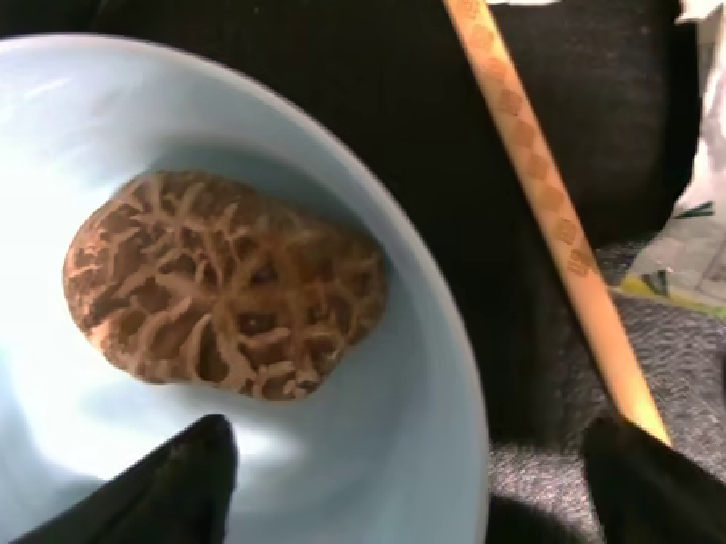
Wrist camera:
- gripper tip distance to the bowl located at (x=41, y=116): 8.5 cm
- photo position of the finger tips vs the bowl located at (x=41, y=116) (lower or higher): lower
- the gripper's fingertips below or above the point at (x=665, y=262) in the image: below
